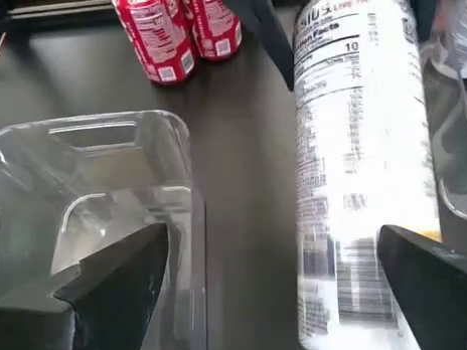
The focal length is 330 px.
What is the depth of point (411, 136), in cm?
12.2
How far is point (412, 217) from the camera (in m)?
0.113
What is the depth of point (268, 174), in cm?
33.8
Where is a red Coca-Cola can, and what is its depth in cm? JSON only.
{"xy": [152, 18], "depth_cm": 31.9}
